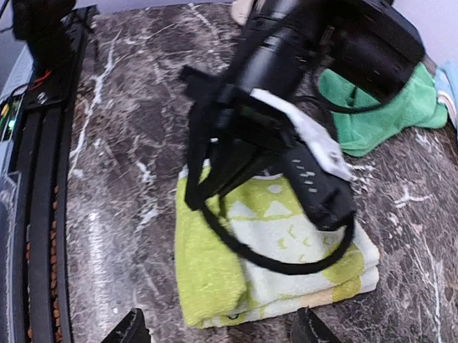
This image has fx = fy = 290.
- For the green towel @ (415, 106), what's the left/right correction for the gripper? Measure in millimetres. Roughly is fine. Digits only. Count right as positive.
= +268
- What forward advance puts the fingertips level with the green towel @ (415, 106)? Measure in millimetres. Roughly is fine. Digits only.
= 271
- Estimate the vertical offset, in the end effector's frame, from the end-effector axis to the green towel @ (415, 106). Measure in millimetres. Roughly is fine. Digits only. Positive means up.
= +37
